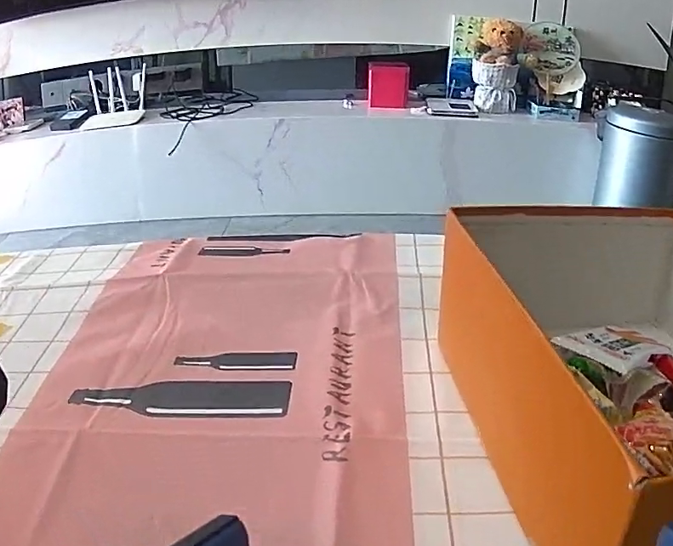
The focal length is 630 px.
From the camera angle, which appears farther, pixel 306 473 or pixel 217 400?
pixel 217 400

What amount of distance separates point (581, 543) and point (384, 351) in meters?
0.257

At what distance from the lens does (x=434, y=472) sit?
1.211 ft

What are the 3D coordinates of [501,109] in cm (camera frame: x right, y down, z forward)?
(48.7, -51.4, 188.3)

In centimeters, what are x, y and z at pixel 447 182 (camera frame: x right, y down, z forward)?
(32.2, -27.2, 186.9)

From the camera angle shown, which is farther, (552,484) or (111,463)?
(111,463)

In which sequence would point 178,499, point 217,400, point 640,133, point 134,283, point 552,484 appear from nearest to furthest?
1. point 552,484
2. point 178,499
3. point 217,400
4. point 134,283
5. point 640,133

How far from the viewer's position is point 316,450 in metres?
0.392

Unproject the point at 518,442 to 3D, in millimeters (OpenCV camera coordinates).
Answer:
(99, 92, 331)

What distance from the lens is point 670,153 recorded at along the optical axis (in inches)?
61.65

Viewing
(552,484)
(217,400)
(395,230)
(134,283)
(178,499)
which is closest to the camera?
(552,484)

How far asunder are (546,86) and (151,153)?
3.981ft

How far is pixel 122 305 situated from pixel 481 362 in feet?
1.135

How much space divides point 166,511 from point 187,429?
0.244 ft

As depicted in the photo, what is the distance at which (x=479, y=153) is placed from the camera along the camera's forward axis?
1.830m

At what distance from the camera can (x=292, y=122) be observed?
1809 mm

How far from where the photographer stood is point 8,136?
1909mm

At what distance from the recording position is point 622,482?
0.719 feet

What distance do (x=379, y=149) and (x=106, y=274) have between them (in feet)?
4.251

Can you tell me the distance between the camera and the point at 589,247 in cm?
49.0

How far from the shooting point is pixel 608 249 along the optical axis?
1.616 ft

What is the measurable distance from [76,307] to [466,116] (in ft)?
4.788

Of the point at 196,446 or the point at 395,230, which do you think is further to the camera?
the point at 395,230
